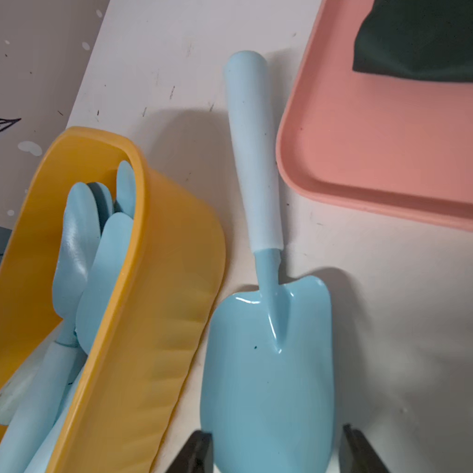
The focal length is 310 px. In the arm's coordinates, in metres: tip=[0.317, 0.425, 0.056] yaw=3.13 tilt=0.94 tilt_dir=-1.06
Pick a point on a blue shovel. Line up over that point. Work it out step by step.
Blue shovel: at (268, 376)
Where the gripper would land: (328, 428)
Offset right in the image ~ -0.028 m
Offset up in the image ~ 0.019 m
Image right, in the arm's axes = (cos(yaw), sin(yaw)) = (cos(3.13), sin(3.13)) = (-1.000, 0.012)
Image up, in the arm's axes = (-sin(yaw), cos(yaw)) = (-0.012, -1.000)
Move = offset right * image right + offset up * image up = -0.028 * (-1.000, 0.012) + 0.019 * (-0.012, -1.000) = (0.028, -0.019) m
Goal = tip + move = (0.317, 0.425) + (0.028, -0.019) = (0.345, 0.406) m
Length of the move = sqrt(0.028**2 + (-0.019)**2) = 0.034 m
Lined up before the move (within 0.02 m)? 0.034 >= 0.02, so no
